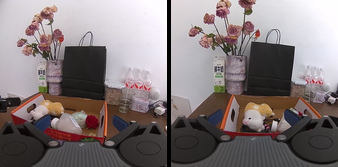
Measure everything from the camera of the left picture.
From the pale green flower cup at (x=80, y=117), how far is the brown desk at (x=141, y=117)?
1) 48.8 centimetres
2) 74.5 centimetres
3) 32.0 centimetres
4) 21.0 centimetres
3
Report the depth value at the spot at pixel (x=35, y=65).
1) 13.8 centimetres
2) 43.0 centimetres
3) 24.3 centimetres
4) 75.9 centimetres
4
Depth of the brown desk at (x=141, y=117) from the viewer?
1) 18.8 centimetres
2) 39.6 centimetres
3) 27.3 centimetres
2
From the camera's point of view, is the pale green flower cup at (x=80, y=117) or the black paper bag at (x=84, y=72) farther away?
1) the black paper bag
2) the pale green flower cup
1
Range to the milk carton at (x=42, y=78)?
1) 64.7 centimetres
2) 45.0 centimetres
1
